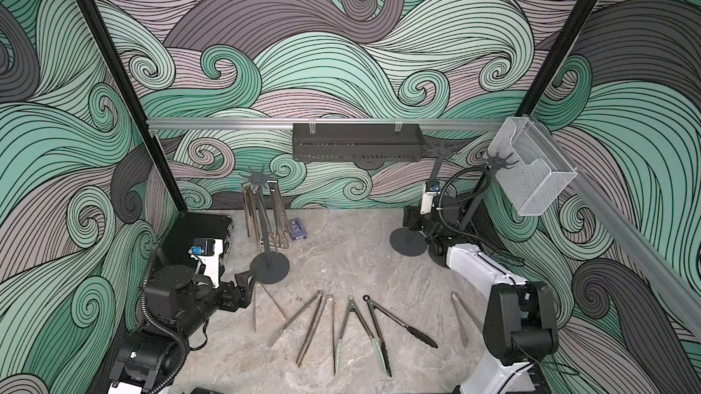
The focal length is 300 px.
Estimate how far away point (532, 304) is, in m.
0.527
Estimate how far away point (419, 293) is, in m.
0.994
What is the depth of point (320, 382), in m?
0.815
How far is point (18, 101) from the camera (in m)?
0.579
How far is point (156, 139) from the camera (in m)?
1.029
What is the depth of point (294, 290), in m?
1.003
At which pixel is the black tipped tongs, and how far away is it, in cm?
(375, 308), 95.2 cm
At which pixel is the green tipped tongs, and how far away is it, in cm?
(351, 308), 94.9 cm
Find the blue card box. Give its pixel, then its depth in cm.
(297, 231), 114.4 cm
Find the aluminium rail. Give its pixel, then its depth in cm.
(429, 123), 96.5 cm
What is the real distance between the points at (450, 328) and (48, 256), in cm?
105.1
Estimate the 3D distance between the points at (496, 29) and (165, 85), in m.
0.930
